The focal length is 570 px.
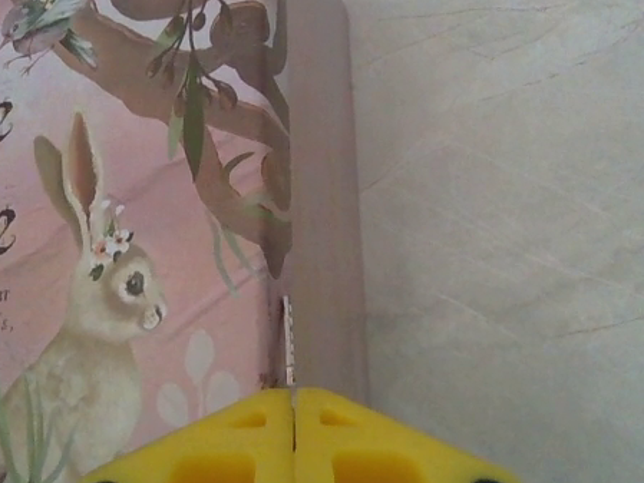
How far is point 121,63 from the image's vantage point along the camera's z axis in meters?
0.121

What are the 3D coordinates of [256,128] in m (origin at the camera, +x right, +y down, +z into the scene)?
(-0.013, -0.022, 0.109)

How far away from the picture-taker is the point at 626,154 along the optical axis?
16.8cm

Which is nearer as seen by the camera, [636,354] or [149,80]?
[149,80]

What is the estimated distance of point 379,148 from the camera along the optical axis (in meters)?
0.191

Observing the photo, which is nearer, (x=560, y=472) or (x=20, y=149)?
(x=20, y=149)

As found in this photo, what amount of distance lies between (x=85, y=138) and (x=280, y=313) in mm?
60

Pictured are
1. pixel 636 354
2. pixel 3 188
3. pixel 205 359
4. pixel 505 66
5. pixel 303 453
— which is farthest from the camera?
pixel 505 66

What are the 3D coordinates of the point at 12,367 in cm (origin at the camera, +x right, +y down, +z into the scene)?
(-6.6, 2.7, 11.7)

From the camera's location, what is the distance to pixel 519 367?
16.7 cm

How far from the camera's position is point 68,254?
0.117 metres

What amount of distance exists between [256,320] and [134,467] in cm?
3.8

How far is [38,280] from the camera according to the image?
4.66 inches

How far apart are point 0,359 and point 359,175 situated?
0.120m

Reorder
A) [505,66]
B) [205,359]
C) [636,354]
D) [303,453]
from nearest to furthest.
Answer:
[303,453]
[205,359]
[636,354]
[505,66]

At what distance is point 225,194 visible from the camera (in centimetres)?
10.8

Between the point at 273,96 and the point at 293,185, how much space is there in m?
0.019

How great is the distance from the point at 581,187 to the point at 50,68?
149 mm

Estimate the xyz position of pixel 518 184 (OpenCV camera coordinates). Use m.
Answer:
(0.060, -0.018, 0.176)

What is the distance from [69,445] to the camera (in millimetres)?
110

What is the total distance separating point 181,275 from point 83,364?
0.091 feet

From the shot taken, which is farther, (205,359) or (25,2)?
(25,2)

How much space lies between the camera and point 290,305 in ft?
0.357
